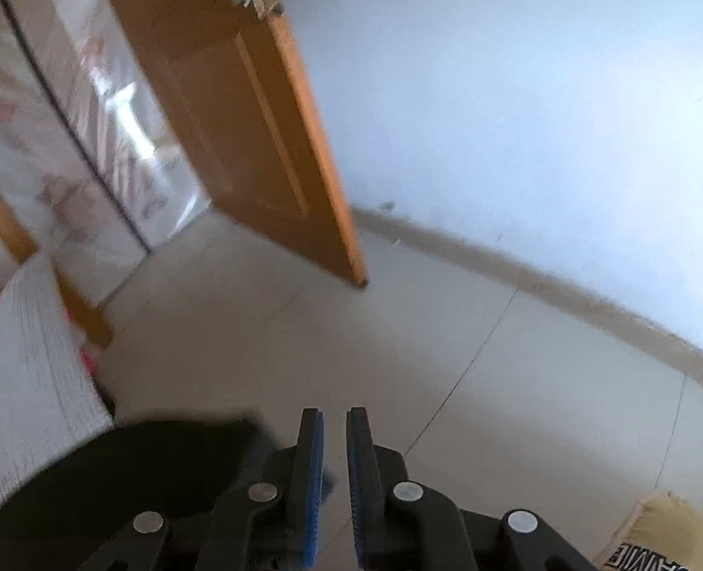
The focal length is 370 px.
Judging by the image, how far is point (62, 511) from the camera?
114 mm

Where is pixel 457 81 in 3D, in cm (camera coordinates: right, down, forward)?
(25.8, -49.9, 77.1)

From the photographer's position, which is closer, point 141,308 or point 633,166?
point 633,166

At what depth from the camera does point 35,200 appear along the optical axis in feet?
3.65

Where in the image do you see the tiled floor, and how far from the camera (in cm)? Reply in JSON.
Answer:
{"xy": [460, 351], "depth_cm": 96.4}

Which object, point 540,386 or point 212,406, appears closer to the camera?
point 540,386

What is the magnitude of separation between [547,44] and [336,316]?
95.8 centimetres

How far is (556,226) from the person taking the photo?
85.3 cm

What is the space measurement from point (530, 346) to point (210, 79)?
1212mm

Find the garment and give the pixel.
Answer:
[97, 477]

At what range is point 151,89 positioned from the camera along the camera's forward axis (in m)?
1.35

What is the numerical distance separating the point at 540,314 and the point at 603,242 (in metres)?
0.29

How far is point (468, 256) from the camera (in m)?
1.13

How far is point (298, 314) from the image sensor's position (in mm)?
1198

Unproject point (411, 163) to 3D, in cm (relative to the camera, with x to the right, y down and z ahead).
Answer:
(18.2, -37.3, 107.0)

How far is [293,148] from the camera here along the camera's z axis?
0.93 m

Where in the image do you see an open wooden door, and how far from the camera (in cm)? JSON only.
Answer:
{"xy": [231, 109], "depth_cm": 99.8}

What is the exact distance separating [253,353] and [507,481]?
82.8cm

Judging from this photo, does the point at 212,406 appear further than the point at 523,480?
Yes

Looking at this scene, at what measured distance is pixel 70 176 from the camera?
4.035 feet

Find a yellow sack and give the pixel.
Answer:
(688, 549)
